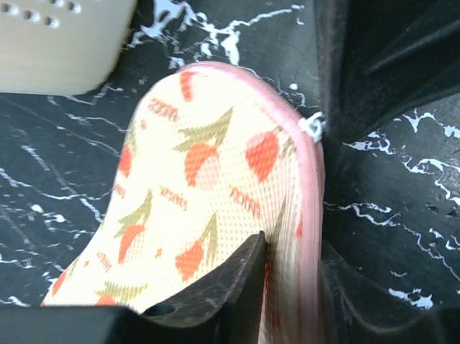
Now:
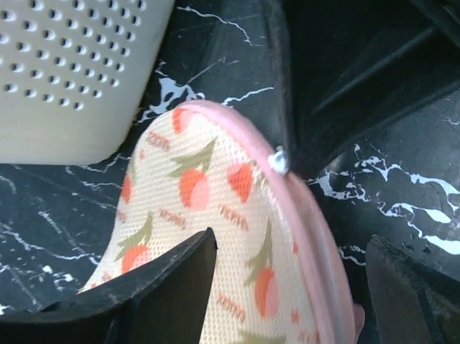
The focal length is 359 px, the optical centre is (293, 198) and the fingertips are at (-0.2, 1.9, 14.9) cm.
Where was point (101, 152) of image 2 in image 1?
[87, 81]
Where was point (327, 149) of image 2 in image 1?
[375, 115]
